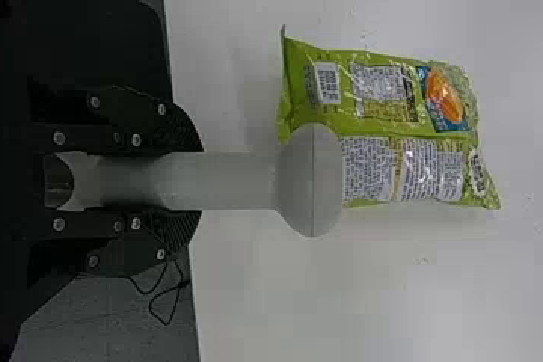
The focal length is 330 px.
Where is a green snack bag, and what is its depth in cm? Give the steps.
Location: (392, 101)
Opposite edges: (385, 201), (395, 58)
Size in pixels = √((395 - 385)² + (201 - 58)²) = 143 px
Actual size ≈ 14.0 cm
Distance = focal length × actual size / size in pixels = 330 × 14.0 / 143 = 32.3 cm
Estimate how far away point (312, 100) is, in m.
0.28
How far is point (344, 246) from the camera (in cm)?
30.1
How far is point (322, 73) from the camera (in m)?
0.29
